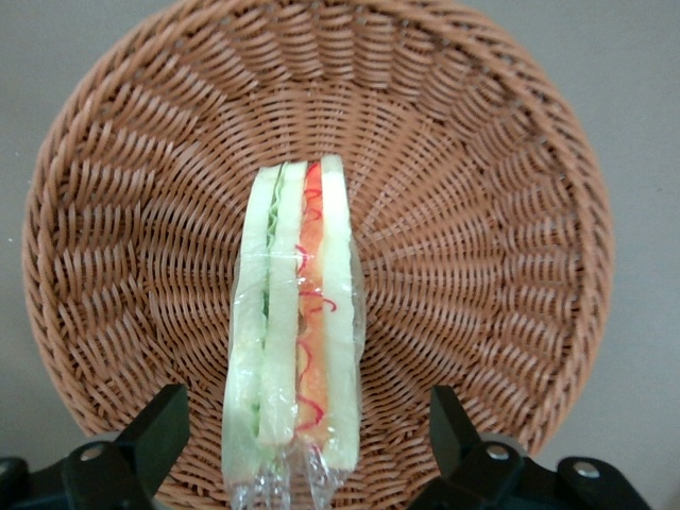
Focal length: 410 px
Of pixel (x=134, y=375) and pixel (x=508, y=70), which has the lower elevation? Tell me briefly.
It's pixel (x=134, y=375).
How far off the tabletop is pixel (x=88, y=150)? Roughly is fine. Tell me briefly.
It's 48 millimeters up.
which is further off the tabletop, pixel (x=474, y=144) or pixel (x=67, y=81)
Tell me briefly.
It's pixel (x=474, y=144).
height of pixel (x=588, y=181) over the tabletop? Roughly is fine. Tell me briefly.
Its height is 60 millimeters.
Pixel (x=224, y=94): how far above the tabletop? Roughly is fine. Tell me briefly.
Its height is 18 millimeters.
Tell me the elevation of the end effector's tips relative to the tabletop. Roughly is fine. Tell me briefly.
I'd estimate 102 millimeters.
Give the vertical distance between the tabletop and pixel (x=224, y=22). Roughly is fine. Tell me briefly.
Its height is 51 millimeters.
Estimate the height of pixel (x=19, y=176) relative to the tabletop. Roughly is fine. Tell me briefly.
Its height is 0 millimeters.
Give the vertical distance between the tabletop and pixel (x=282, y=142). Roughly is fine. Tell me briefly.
It's 19 millimeters up.
